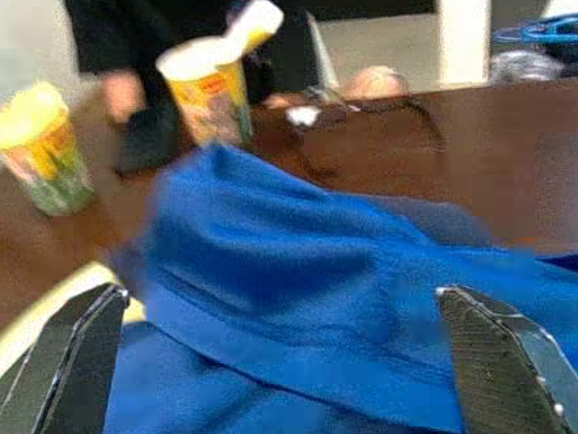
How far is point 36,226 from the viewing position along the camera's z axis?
0.609 m

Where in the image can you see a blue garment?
(321,354)

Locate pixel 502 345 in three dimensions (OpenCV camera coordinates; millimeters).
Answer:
(35, 21, 89)

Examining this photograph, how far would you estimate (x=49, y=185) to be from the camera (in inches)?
22.83

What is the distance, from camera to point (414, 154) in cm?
51.8

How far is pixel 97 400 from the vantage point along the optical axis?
88 millimetres

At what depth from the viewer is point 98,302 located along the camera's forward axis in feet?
0.310

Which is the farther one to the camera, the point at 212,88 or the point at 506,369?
the point at 212,88

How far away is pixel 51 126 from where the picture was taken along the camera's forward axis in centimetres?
55.4

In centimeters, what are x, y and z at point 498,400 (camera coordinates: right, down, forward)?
(3.4, 3.0, 8.9)

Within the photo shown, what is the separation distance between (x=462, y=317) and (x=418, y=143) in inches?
17.54

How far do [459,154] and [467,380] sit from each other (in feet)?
1.389

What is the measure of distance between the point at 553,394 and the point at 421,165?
0.435 metres

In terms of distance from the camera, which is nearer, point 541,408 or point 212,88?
point 541,408

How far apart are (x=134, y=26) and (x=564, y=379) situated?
0.934m

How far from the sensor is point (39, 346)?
0.260 ft

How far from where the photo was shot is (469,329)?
101mm
